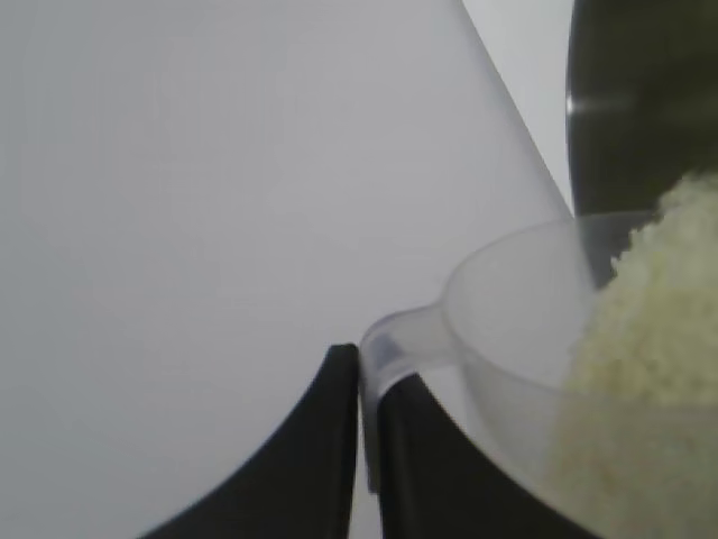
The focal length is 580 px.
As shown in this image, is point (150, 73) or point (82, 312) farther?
point (150, 73)

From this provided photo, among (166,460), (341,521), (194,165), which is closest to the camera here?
(341,521)

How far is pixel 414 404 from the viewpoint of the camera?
94mm

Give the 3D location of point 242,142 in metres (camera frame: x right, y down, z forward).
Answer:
(-0.098, -0.089, 0.460)

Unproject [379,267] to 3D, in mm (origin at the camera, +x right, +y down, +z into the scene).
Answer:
(10, 10, 429)

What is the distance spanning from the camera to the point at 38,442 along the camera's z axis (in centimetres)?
38.6

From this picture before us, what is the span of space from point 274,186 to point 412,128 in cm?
12.7

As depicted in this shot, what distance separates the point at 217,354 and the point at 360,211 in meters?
0.149

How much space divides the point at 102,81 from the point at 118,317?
192 mm

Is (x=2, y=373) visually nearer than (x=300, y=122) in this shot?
Yes

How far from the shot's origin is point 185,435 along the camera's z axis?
0.387m

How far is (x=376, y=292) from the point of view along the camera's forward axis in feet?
1.390

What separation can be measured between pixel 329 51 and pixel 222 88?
3.91 inches

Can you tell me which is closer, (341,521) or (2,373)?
(341,521)

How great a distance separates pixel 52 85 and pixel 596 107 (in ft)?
1.375

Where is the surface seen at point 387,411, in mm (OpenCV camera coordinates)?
(3, 25, 93)

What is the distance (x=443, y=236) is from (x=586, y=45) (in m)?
0.272

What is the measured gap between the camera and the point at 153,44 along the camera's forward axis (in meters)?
0.480

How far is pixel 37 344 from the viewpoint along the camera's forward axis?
0.392 m

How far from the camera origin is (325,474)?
0.074 metres

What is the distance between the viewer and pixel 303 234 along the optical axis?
43.4 centimetres

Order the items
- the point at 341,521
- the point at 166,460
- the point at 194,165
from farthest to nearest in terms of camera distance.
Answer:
the point at 194,165
the point at 166,460
the point at 341,521

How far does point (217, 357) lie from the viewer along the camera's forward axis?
0.398 metres
